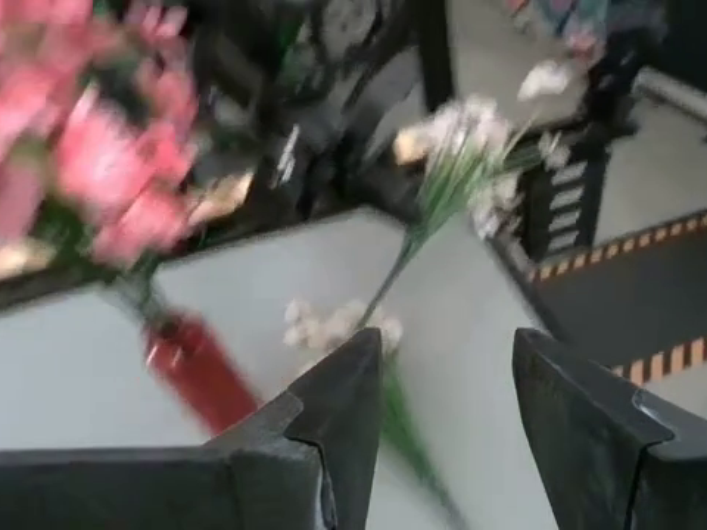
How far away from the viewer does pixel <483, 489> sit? 0.347 metres or so.
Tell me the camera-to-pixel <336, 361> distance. 0.088 metres from the camera.
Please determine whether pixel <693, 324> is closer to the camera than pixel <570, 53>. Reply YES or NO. YES
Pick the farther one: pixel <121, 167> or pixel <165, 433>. Pixel <165, 433> is further away.
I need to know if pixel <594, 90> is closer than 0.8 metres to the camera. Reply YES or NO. YES
